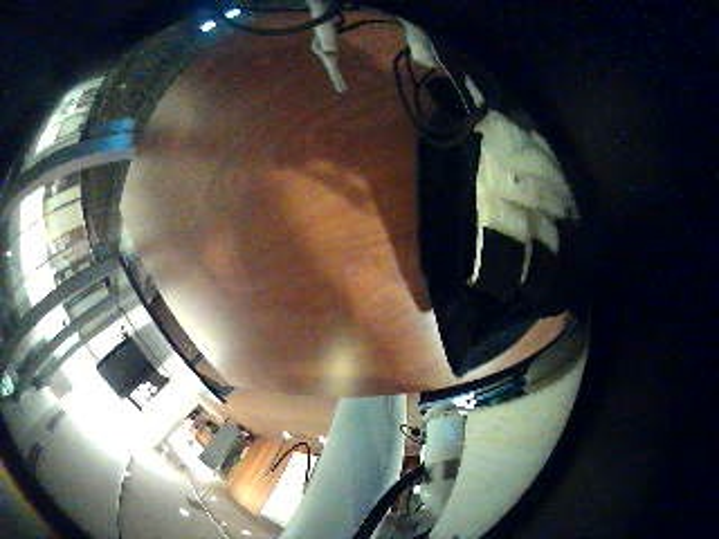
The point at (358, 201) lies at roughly 11.8 cm from the camera.
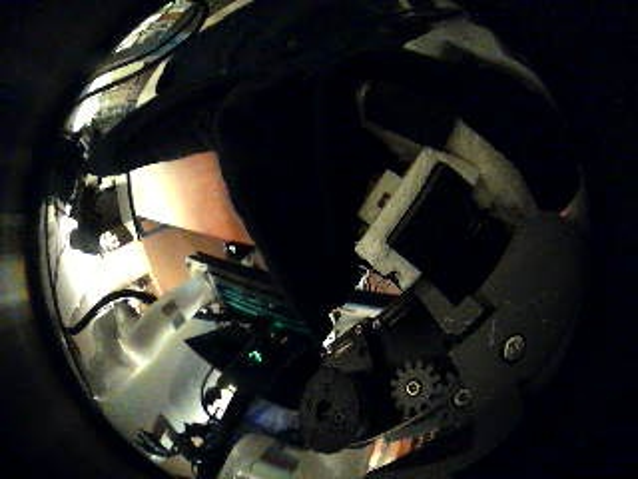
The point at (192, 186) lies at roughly 20.4 cm from the camera.
